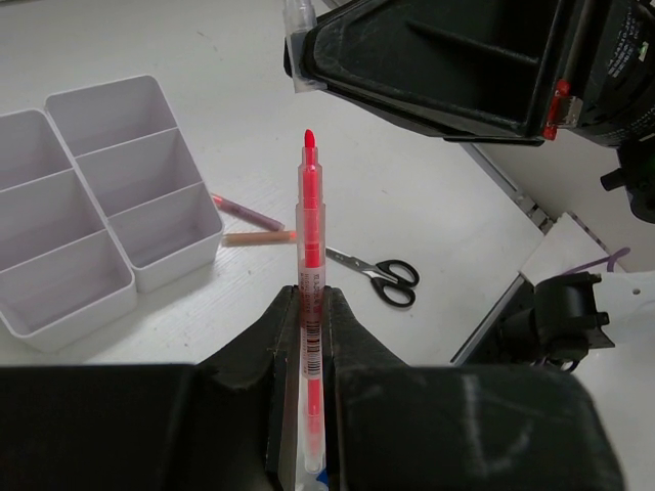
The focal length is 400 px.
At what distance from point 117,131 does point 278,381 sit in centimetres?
39.7

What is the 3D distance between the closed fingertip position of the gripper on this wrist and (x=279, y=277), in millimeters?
323

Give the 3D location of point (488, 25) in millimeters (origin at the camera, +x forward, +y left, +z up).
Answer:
(137, -55, 78)

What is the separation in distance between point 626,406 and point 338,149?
1.802 ft

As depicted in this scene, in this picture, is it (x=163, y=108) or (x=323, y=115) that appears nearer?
(x=163, y=108)

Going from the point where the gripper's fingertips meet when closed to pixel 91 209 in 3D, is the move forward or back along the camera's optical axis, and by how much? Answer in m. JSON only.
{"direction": "forward", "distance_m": 0.195}

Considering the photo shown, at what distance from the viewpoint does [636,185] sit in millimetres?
214

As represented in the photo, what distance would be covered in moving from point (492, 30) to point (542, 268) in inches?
22.27

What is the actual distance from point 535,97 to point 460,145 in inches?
22.92

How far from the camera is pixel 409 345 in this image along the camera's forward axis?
490 mm

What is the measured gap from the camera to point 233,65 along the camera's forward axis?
582 millimetres

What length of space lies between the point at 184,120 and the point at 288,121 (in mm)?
142

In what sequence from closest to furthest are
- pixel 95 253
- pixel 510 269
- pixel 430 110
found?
pixel 430 110 < pixel 95 253 < pixel 510 269

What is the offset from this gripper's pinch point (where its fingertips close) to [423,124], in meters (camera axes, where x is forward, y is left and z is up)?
(0.008, -0.042, 0.066)

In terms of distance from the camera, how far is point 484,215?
631mm

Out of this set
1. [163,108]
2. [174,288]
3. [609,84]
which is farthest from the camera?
[174,288]

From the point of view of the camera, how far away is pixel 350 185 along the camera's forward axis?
1.845 feet

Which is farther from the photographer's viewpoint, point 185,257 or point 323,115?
point 323,115

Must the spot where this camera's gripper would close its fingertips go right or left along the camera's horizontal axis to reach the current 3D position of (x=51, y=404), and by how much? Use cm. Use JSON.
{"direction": "left", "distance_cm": 1.7}

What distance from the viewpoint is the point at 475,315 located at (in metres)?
0.542

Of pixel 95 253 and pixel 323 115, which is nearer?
pixel 95 253

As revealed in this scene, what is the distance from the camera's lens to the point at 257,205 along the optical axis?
49.9cm

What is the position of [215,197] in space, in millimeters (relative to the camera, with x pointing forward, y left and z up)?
(473, 136, 63)

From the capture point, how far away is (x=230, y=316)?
430mm

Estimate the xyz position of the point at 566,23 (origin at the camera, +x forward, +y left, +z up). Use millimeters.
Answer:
(130, -78, 75)

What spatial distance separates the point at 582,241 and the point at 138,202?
2.253 feet

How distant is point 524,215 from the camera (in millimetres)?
666
